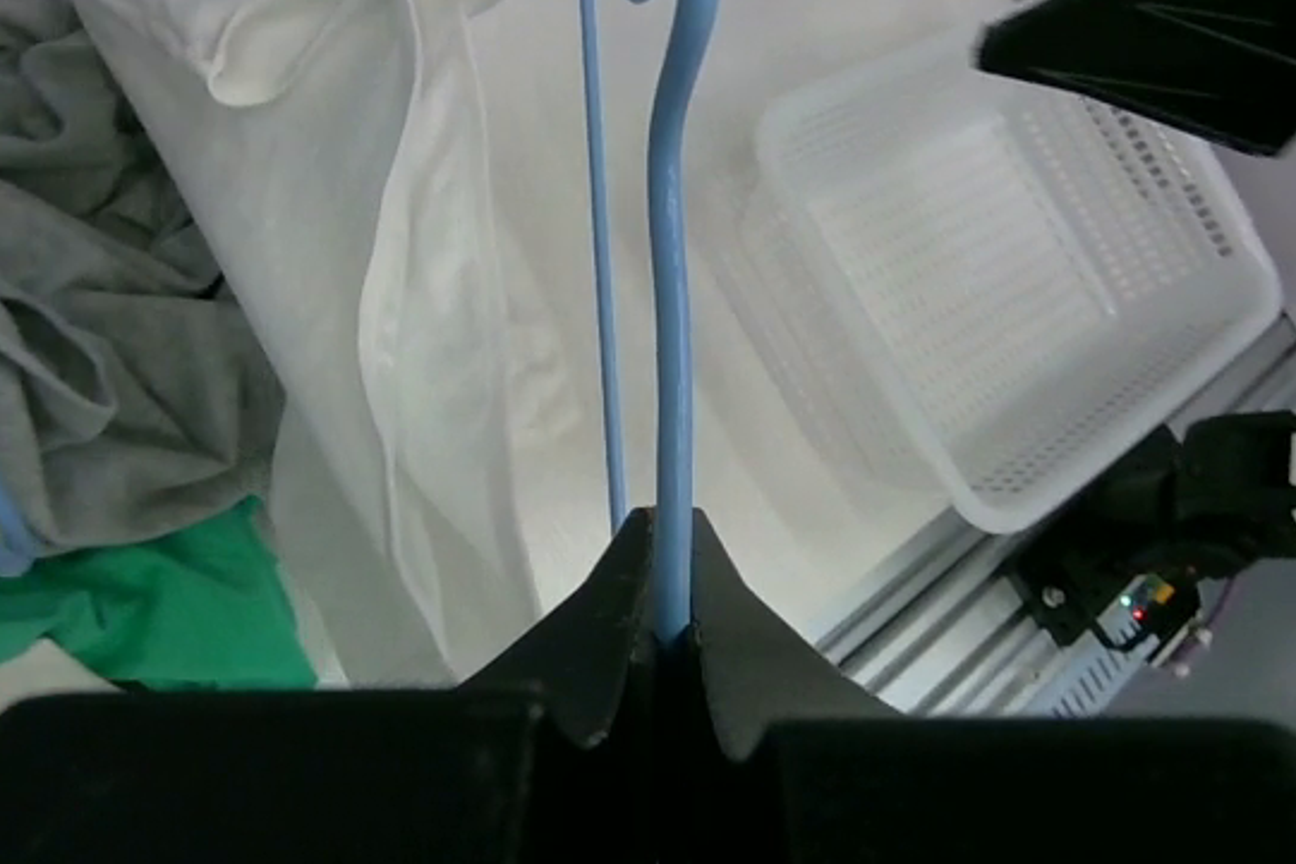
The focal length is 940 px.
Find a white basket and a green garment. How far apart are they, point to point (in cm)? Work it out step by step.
White basket: at (992, 276), depth ≈ 67.1 cm
Green garment: at (183, 611), depth ≈ 36.8 cm
Difference across the image ≈ 46.3 cm
Depth difference = 67.1 - 36.8 = 30.3 cm
Straight-line distance = √(difference across the image² + depth difference²) = √(46.3² + 30.3²) = 55.3 cm
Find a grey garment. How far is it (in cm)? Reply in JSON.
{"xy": [51, 266], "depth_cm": 34.6}
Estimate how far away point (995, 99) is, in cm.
69.0
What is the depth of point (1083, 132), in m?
0.691
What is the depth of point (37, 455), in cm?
29.4
